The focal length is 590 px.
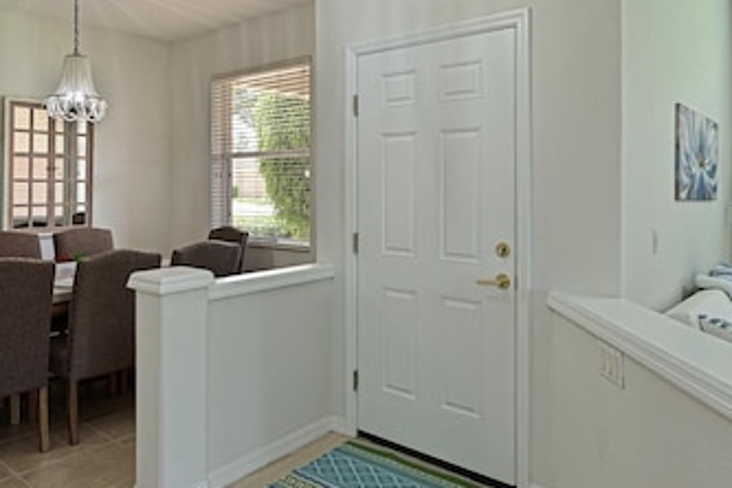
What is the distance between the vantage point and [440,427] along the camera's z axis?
281 cm

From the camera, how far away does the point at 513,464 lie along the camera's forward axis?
259cm

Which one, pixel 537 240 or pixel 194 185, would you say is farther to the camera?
pixel 194 185

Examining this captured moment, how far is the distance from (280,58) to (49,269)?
253 centimetres

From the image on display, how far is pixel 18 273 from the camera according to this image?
2836mm

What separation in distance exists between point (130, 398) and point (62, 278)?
2.77ft

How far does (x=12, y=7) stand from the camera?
15.0ft

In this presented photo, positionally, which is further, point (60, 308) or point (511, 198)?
point (60, 308)

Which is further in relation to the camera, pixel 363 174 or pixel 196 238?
pixel 196 238

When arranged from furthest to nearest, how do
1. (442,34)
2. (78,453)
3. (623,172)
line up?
(78,453) > (442,34) > (623,172)

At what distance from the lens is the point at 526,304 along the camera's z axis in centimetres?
246

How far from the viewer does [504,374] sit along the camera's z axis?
257cm

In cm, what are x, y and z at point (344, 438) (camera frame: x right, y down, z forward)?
(-9, 94, 314)

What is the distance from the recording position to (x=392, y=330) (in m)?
2.95

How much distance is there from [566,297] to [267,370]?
55.7 inches

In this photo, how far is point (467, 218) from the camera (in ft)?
8.55

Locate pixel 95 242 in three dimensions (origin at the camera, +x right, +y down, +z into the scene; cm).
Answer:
(-206, -5, 474)

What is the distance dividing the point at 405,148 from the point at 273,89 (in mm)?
2377

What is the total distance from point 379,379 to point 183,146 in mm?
3553

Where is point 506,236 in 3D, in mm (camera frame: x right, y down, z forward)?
(605, -45, 2485)

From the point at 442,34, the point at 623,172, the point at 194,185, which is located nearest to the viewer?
the point at 623,172

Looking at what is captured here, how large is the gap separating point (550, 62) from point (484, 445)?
65.1 inches

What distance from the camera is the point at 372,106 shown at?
2875mm
